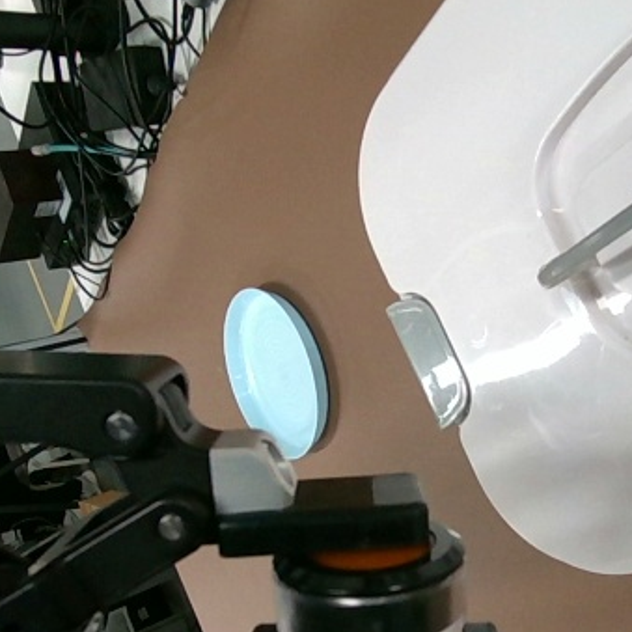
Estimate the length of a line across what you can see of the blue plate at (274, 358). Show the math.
True size: about 17.8 cm
Opposite edges: (249, 290), (303, 453)
Apparent size = sqrt((303 - 249)^2 + (453 - 290)^2) = 172 px
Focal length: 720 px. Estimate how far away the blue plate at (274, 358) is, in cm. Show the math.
Depth = focal length * true size / apparent size = 720 * 17.8 / 172 = 74.5 cm
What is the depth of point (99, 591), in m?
0.15
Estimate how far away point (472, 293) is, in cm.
31.2
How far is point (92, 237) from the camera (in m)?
1.09
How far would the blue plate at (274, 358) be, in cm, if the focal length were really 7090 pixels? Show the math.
Depth = focal length * true size / apparent size = 7090 * 17.8 / 172 = 733.7 cm
